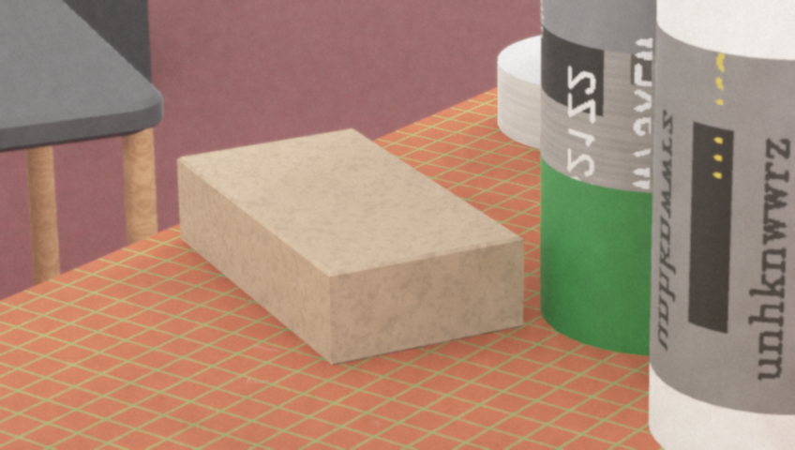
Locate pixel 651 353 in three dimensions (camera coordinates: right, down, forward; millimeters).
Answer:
(54, 28, 574)

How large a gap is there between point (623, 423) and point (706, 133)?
0.078 m

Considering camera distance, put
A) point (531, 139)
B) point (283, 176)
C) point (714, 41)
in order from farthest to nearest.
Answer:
point (531, 139), point (283, 176), point (714, 41)

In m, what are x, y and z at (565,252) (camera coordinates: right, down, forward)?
(0.039, 0.006, 0.623)

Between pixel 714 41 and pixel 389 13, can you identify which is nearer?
pixel 714 41

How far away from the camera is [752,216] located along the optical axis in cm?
53.7

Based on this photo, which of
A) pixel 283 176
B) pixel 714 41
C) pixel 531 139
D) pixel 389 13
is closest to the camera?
pixel 714 41

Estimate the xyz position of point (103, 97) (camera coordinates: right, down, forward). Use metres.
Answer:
(-0.263, -0.115, 2.402)

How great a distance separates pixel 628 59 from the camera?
595mm

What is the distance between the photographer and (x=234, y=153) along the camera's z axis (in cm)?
68.7

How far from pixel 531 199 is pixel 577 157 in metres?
0.108

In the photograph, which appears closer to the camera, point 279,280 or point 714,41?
point 714,41

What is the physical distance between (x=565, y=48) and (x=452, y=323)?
71 mm

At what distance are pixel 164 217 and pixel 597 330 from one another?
9.339 ft

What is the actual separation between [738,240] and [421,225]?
11.4 centimetres

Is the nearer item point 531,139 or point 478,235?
point 478,235

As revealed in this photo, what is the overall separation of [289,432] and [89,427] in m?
0.044

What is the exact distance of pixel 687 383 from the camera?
55.9cm

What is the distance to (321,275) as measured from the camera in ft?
2.005

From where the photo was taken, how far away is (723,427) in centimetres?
55.6

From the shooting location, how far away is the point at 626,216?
60.8 centimetres

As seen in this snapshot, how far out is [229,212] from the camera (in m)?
0.658

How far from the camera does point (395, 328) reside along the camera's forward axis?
0.619 meters
